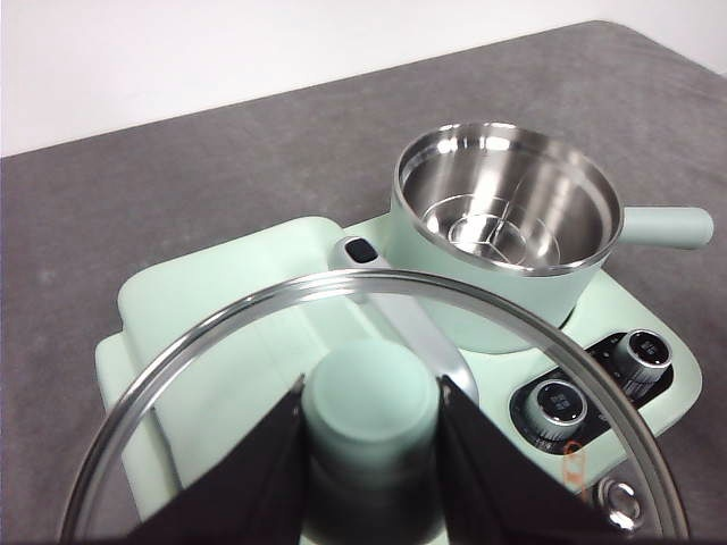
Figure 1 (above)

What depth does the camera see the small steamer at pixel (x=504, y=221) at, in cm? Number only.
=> 42.1
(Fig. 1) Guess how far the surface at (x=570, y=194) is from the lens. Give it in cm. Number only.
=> 39.4
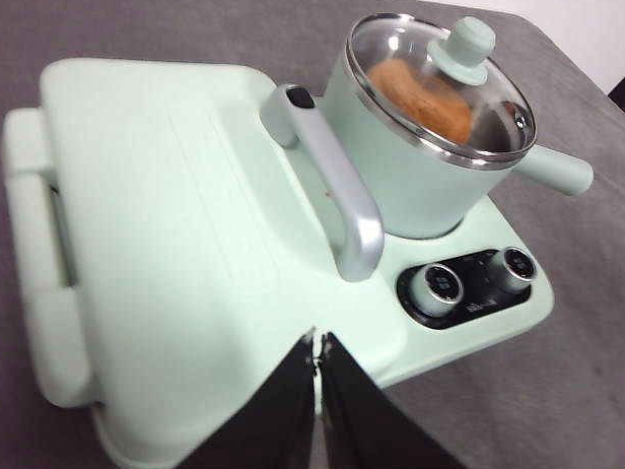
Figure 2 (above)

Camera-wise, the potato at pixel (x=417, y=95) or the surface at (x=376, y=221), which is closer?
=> surface at (x=376, y=221)
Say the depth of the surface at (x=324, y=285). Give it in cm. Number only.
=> 26.5
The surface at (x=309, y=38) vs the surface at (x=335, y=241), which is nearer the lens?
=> surface at (x=335, y=241)
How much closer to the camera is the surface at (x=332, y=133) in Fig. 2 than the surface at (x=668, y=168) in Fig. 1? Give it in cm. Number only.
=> 34.4
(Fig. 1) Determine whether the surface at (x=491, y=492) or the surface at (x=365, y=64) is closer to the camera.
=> surface at (x=491, y=492)
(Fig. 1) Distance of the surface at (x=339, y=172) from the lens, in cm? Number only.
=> 58.0
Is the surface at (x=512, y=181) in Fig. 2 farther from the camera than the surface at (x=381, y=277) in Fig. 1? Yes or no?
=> yes
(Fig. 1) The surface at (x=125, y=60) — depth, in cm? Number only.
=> 55.9
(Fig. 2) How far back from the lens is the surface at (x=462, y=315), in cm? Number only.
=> 32.9
